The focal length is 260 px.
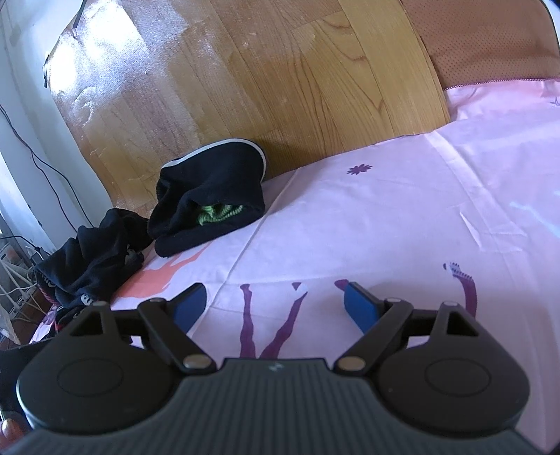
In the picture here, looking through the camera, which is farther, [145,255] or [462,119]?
[145,255]

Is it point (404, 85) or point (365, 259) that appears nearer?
point (365, 259)

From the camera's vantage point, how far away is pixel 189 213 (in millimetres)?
384

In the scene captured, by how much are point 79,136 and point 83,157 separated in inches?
3.13

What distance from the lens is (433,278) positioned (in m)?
0.158

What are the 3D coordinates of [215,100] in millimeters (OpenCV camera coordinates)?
(-141, -291, 468)

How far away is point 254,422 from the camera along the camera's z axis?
0.041 metres

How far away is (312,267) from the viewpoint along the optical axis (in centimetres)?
22.8

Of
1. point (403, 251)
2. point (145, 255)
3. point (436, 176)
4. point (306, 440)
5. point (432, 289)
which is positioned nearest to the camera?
point (306, 440)

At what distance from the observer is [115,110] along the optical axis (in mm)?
534

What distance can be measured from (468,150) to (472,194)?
108 millimetres

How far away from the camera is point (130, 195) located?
70.3cm

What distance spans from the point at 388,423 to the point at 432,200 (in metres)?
0.236

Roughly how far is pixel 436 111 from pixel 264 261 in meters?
0.391

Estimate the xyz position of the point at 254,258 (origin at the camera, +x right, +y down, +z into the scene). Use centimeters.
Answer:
(-3.2, 1.8, 28.1)

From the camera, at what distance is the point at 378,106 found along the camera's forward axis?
0.394 metres

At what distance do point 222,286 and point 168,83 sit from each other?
0.490 meters

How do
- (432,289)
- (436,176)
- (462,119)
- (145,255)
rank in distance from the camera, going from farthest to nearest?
(145,255) → (462,119) → (436,176) → (432,289)

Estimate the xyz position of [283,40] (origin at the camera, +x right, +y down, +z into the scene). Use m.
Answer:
(-0.002, -0.363, 0.368)

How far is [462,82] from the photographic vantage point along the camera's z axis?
316 millimetres

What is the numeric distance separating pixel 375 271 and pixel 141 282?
0.352 metres

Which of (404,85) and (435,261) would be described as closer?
(435,261)

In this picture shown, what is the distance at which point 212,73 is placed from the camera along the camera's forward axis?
0.433 m
